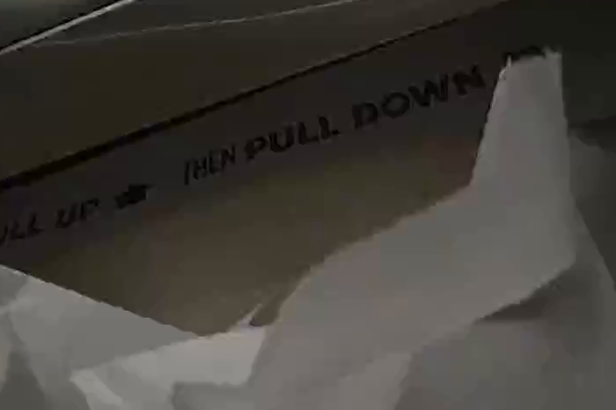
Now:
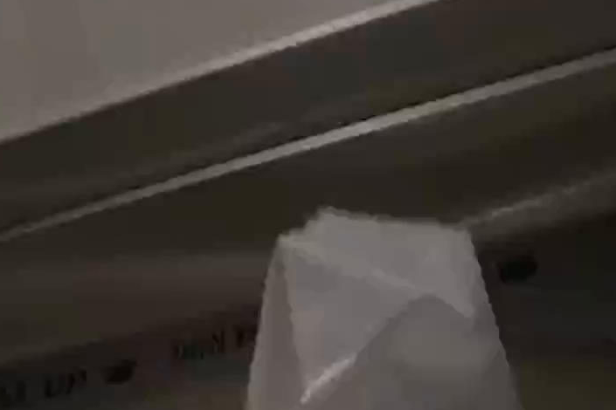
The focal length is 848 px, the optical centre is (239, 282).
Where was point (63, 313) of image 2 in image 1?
[77, 120]
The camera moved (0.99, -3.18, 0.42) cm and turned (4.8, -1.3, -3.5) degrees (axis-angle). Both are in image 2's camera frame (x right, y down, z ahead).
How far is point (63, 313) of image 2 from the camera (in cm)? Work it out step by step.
Match in image 1: (77, 120)
Lens distortion: small
Without the rotation = (77, 120) rotated by (-4.8, 1.3, 3.5) degrees = (107, 184)
Shift in y = 184 − 313 = -129 px
Pixels from centre = 184 − 282 = -98 px
Depth = (focal length × move down − pixels from centre × move ahead) / shift = (848 × (-3.18) − (-98) × 0.42) / (-129) = (-2696.64 − (-41.16)) / (-129) = -2655.48 / (-129) = 20.6 cm
